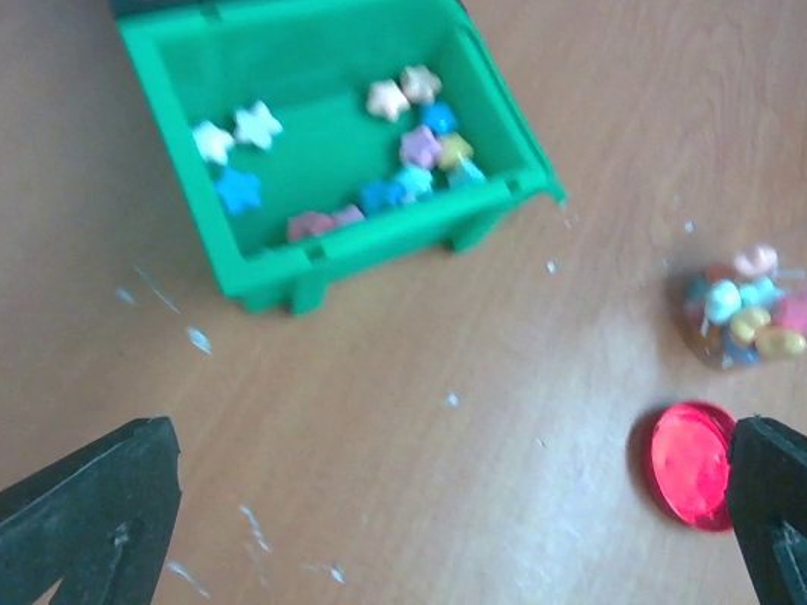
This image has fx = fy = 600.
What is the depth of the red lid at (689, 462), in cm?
30.7
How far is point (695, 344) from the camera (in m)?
0.338
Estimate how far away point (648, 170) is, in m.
0.380
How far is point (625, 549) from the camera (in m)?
0.291
